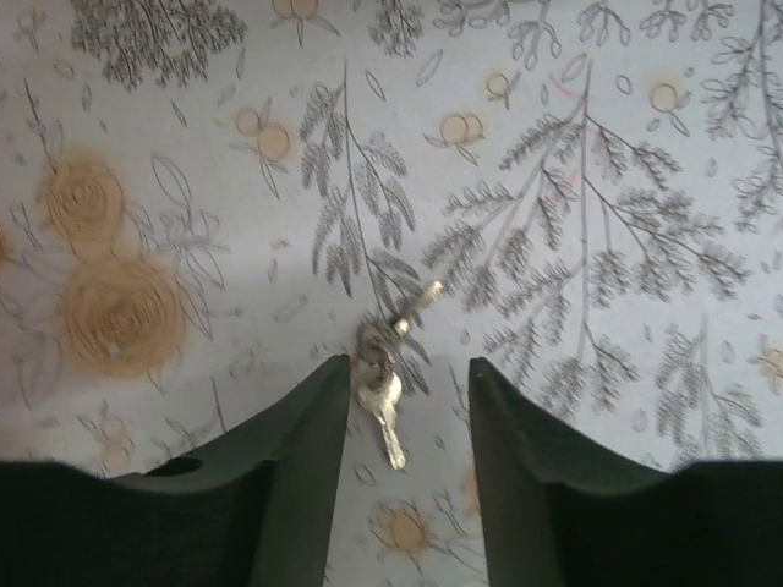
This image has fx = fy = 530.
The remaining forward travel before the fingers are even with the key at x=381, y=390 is 0.3 inches.
